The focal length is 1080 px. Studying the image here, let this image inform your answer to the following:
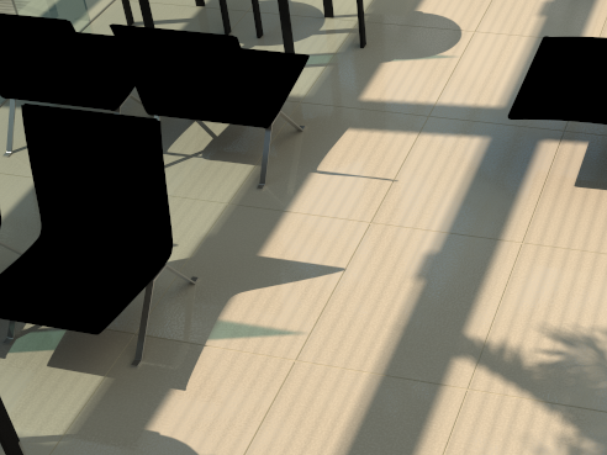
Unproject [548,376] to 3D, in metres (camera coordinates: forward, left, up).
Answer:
(4.71, -1.09, -0.64)

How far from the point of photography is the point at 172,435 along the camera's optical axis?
184 inches

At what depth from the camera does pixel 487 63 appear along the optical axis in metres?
7.17

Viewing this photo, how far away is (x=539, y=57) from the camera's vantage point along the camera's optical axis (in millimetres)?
6204

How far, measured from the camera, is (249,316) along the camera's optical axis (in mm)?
5296

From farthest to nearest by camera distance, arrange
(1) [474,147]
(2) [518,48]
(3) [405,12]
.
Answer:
(3) [405,12] > (2) [518,48] > (1) [474,147]

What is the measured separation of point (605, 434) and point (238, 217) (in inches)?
96.9

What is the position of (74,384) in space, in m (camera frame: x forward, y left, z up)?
(5.02, 1.05, -0.72)

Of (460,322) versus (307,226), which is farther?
(307,226)

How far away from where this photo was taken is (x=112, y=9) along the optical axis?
836cm

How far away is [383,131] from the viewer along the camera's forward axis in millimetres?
6605

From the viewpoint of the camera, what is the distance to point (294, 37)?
772 cm

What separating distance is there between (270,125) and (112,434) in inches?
86.5

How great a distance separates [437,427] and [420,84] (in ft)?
9.97

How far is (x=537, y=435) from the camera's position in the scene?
4417mm

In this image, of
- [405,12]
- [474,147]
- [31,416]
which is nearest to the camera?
[31,416]

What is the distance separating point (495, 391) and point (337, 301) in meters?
1.00

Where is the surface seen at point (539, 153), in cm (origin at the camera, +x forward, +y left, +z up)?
(624, -134, 42)

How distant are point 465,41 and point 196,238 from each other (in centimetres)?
260

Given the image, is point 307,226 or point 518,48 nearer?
point 307,226

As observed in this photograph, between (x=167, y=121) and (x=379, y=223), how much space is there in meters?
1.75

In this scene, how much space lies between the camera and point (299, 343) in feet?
16.7

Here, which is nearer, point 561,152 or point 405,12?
point 561,152
